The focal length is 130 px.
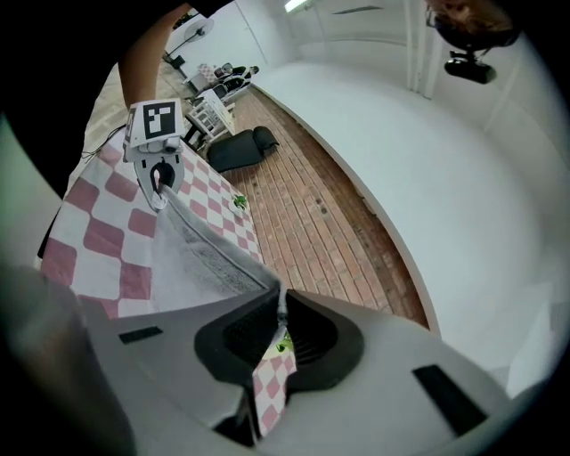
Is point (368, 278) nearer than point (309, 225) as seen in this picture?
Yes

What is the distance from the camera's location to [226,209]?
0.65 m

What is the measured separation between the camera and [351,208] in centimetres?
70.7

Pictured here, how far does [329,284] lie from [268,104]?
2.33 meters

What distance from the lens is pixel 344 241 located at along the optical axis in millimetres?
663

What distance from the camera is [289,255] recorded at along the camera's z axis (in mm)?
738

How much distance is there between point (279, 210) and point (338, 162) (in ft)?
1.59

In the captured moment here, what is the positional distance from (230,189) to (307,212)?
0.49m

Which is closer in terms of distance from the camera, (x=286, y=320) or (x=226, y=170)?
(x=286, y=320)

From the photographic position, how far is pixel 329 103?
0.92 meters

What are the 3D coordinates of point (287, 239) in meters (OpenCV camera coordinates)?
(0.007, 0.082, 0.775)

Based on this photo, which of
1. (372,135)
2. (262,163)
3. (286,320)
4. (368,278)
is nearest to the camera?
(286,320)

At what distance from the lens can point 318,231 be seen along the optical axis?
73.0 cm

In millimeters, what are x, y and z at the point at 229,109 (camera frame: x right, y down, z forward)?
(-1064, -2179, 1953)

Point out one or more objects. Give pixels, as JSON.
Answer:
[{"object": "towel", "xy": [196, 254]}]

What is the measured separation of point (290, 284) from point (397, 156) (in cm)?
92.2

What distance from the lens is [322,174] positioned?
33.28 inches

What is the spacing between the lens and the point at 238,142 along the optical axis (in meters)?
1.06
